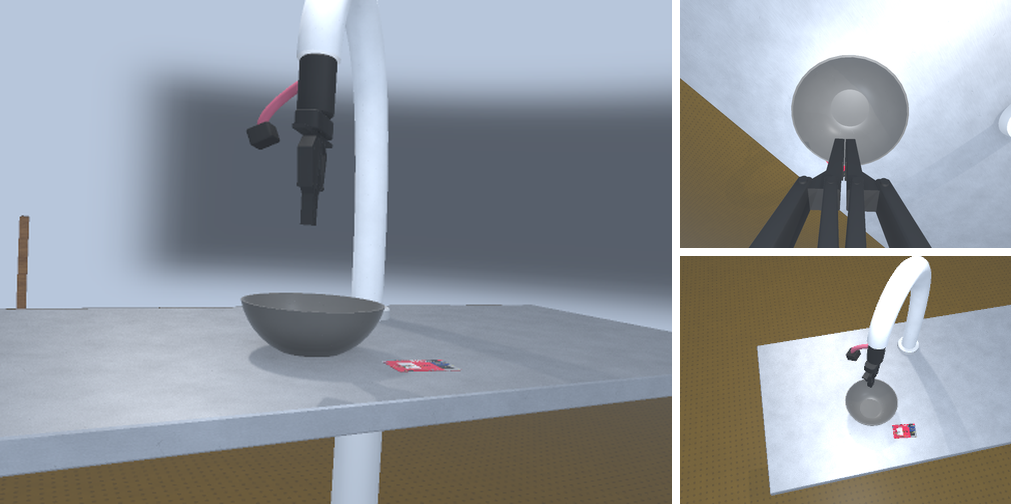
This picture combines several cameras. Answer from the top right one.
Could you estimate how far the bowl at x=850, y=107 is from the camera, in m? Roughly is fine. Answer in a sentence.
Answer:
The distance from the camera to the bowl at x=850, y=107 is 0.28 m.
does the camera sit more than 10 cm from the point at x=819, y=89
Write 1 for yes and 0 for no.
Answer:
1
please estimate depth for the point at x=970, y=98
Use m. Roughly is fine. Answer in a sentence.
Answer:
The distance from the camera to the point at x=970, y=98 is 0.26 m.
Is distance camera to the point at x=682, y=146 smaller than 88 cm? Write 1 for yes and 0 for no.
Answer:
0
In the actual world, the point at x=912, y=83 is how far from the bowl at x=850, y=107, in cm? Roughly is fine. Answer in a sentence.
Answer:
The bowl at x=850, y=107 lies at a distance from the point at x=912, y=83 of about 13 cm.
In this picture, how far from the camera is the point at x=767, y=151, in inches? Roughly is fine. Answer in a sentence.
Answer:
Measured from the camera, the point at x=767, y=151 is 44 in away.
